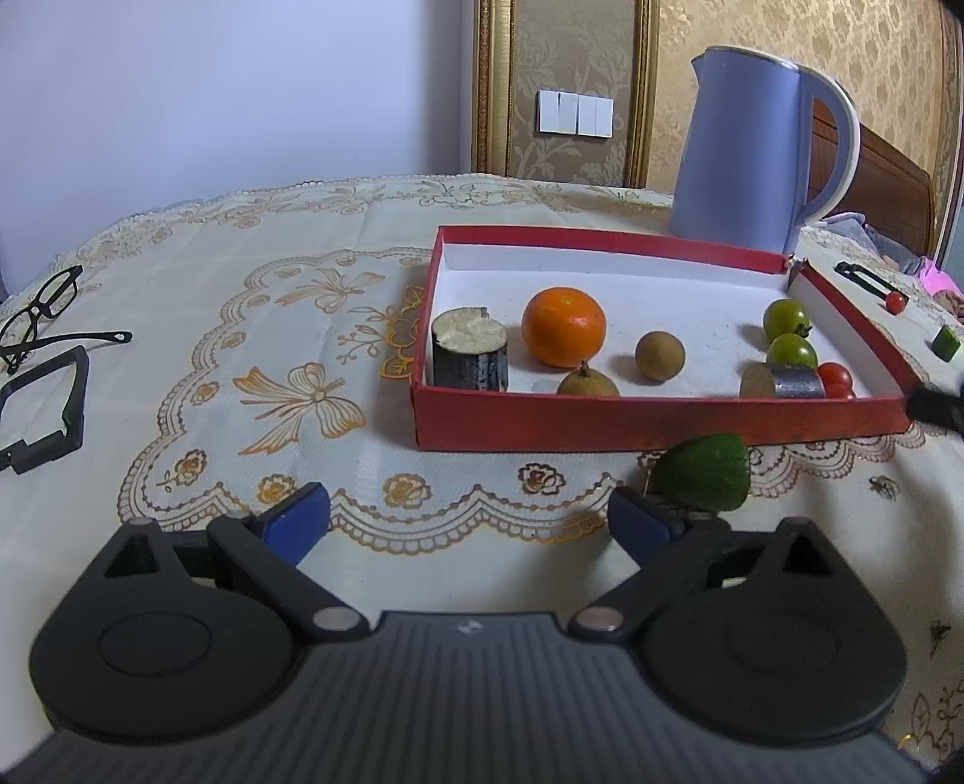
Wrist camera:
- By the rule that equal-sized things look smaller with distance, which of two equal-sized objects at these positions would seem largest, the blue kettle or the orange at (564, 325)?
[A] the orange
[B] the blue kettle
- [A]
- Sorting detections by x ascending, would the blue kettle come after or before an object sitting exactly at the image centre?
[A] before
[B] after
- [B]
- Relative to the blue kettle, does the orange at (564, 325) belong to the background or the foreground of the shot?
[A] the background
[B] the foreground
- [B]
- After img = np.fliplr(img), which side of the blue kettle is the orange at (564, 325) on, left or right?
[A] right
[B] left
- [A]
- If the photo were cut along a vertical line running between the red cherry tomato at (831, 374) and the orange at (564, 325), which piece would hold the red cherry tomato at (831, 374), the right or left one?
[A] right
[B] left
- [A]
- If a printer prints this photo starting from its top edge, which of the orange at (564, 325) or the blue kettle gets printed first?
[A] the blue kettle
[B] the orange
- [A]
